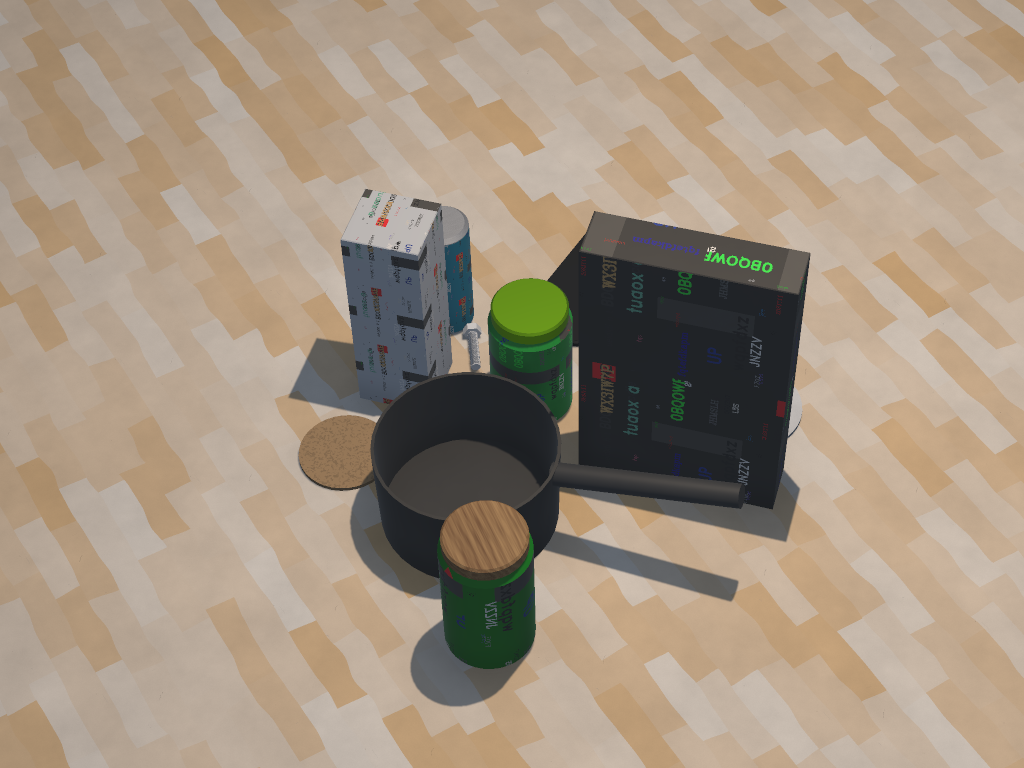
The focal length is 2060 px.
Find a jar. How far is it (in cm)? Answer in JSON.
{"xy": [487, 584], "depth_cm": 169.2}
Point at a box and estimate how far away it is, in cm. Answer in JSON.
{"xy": [396, 293], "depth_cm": 185.9}
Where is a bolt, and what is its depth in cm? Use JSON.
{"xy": [472, 338], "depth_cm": 202.5}
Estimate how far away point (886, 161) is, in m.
2.188
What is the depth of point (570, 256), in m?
2.098
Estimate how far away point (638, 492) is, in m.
1.788
